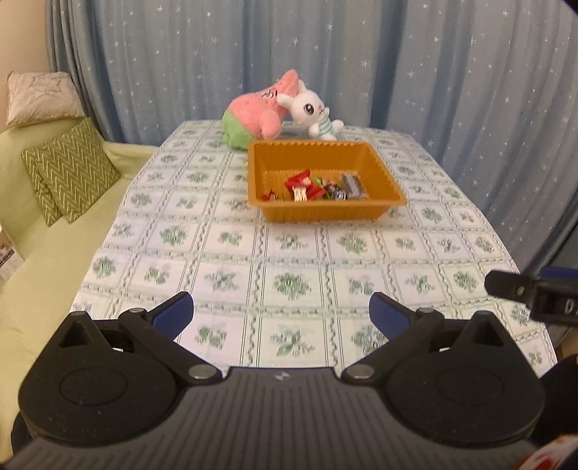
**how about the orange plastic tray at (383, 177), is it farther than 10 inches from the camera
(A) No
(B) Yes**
(B)

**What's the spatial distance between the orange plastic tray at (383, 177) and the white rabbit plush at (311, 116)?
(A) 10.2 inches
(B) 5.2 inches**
(A)

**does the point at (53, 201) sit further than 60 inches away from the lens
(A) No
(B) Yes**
(A)

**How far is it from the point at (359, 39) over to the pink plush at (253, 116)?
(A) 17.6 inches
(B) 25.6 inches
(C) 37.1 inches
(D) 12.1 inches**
(A)

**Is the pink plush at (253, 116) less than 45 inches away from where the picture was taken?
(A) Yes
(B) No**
(A)

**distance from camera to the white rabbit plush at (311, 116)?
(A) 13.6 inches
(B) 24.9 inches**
(B)

